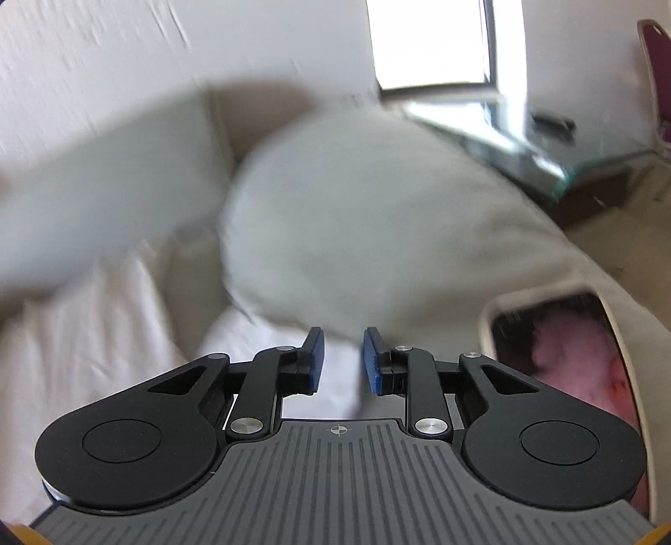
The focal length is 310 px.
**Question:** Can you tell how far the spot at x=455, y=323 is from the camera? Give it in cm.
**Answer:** ~17.5 cm

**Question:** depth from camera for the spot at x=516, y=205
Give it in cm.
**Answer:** ~23.8 cm

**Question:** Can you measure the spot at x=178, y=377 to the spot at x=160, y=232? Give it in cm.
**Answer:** ~44.7 cm

